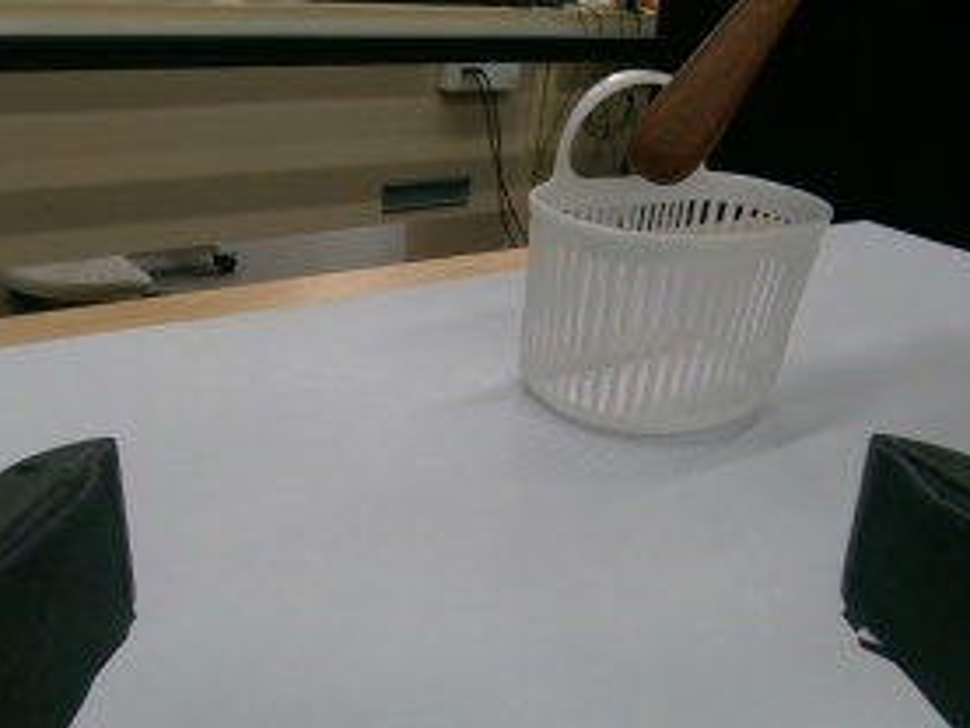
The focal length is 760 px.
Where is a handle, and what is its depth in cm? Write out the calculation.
Position in the image: (688, 113)
Opposite edges: (685, 65), (740, 102)
Size in pixels = √((740 − 685)² + (102 − 65)²) = 66 px
Physical size ≈ 2.7 cm
Distance = focal length × physical size ÷ size in pixels = 760 × 2.7 ÷ 66 = 31.1 cm
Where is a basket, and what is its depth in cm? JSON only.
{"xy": [667, 267], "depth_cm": 29.2}
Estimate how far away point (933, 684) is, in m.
0.08
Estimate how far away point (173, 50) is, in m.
1.01
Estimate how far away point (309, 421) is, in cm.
34.2
